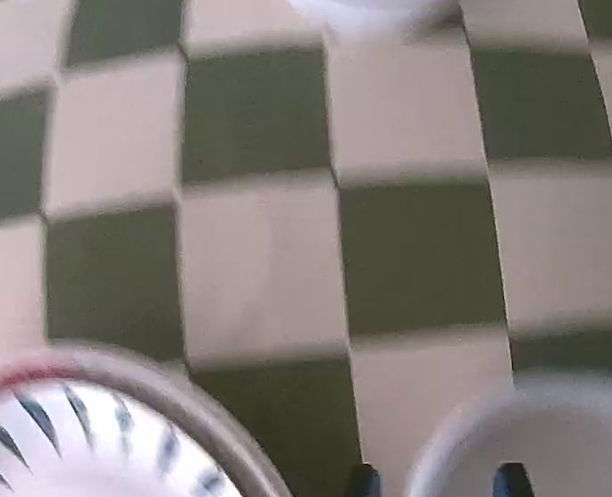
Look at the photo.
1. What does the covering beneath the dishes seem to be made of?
Fabric
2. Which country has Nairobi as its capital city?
Kenya
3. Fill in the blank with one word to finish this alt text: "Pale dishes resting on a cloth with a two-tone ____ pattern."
Checkered
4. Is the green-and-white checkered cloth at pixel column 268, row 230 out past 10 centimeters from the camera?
yes
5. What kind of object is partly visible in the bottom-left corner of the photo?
A patterned plate or dish
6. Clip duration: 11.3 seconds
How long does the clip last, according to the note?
The clip lasts 11.3 seconds.
